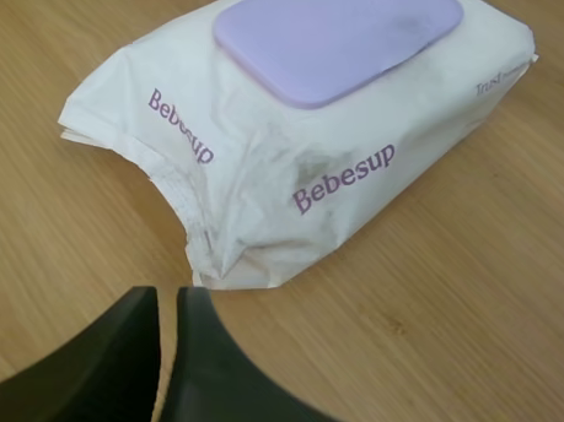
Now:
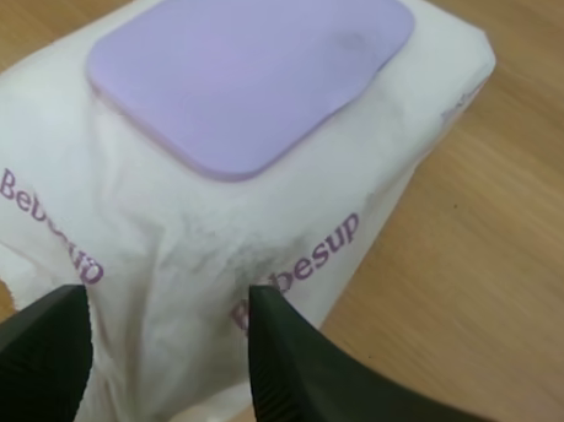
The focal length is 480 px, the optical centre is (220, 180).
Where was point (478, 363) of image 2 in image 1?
[491, 293]
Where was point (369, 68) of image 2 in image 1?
[417, 44]
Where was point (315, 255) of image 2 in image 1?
[357, 169]
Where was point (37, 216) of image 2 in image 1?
[172, 121]
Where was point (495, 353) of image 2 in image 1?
[507, 289]
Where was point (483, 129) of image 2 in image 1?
[535, 117]
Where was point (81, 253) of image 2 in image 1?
[200, 143]
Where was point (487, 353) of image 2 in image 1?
[500, 287]
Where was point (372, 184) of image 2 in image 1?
[408, 126]
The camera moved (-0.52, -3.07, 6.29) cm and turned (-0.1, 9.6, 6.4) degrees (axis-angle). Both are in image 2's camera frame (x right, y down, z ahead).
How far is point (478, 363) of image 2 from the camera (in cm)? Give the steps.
Match in image 1: (491, 293)
Lens distortion: small
Without the rotation = (491, 293) rotated by (0.1, -9.6, -6.4) degrees = (403, 259)
Disparity in y = 259 − 363 = -104 px
Pixels from centre = 259 − 180 = 79 px
Depth = (focal length × move down − pixels from centre × move ahead) / disparity = (480 × (-3.07) − 79 × 6.29) / (-104) = (-1473.6 − 496.91) / (-104) = -1970.51 / (-104) = 18.9 cm
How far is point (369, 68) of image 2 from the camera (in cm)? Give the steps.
Match in image 1: (417, 44)
Lens distortion: small
Without the rotation = (417, 44) rotated by (0.1, -9.6, -6.4) degrees = (313, 34)
Disparity in x = 313 − 369 = -56 px
Pixels from centre = 313 − 220 = 93 px
Depth = (focal length × move right − pixels from centre × move ahead) / disparity = (480 × (-0.52) − 93 × 6.29) / (-56) = (-249.6 − 584.97) / (-56) = -834.57 / (-56) = 14.9 cm
